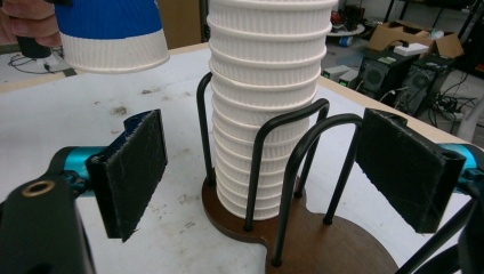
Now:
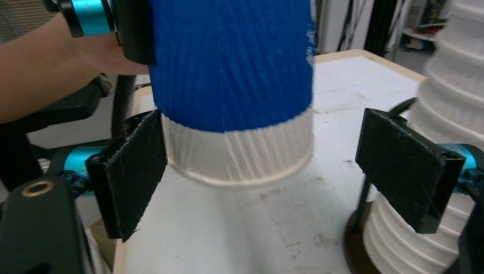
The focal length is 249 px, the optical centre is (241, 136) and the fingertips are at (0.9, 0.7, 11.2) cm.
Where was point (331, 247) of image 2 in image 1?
[193, 202]
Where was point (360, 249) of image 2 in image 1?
[214, 198]
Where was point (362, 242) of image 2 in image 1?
[216, 192]
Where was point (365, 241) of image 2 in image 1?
[216, 190]
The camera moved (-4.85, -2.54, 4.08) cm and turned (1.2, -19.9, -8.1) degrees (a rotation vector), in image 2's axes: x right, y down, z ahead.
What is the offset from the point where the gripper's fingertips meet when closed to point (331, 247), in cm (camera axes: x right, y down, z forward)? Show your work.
Same point in image 1: (193, 202)
Lens distortion: small
With the camera's turn undone = (193, 202) rotated by (-1.2, 19.9, 8.1) degrees = (271, 206)
Parallax in x = 271 - 331 = -60 px
Pixels from centre = 271 - 241 = 30 px
Depth = (focal length · move right - pixels from centre · move ahead) / parallax = (249 · (-4.85) - 30 · 4.08) / (-60) = (-1207.65 - 122.4) / (-60) = -1330.05 / (-60) = 22.2 cm
Right of the camera = (x - centre x) · depth / focal length = (331 - 241) · 22.2 / 249 = 8.0 cm
Down from the camera = (y - centre y) · depth / focal length = (247 - 136) · 22.2 / 249 = 9.9 cm
Offset = (right, down, depth) - fingertips = (8.0, 9.9, 22.2) - (0.9, 0.7, 11.2) = (7.1, 9.2, 11.0) cm
Between the fingers? no
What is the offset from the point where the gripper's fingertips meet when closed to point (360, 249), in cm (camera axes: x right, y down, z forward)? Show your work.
Same point in image 1: (214, 198)
Lens distortion: small
With the camera's turn undone = (214, 198) rotated by (-1.2, 19.9, 8.1) degrees = (292, 206)
Parallax in x = 292 - 360 = -68 px
Pixels from centre = 292 - 241 = 51 px
Depth = (focal length · move right - pixels from centre · move ahead) / parallax = (249 · (-4.85) - 51 · 4.08) / (-68) = (-1207.65 - 208.08) / (-68) = -1415.73 / (-68) = 20.8 cm
Right of the camera = (x - centre x) · depth / focal length = (360 - 241) · 20.8 / 249 = 9.9 cm
Down from the camera = (y - centre y) · depth / focal length = (249 - 136) · 20.8 / 249 = 9.4 cm
Offset = (right, down, depth) - fingertips = (9.9, 9.4, 20.8) - (0.9, 0.7, 11.2) = (9.0, 8.7, 9.6) cm
Between the fingers? no
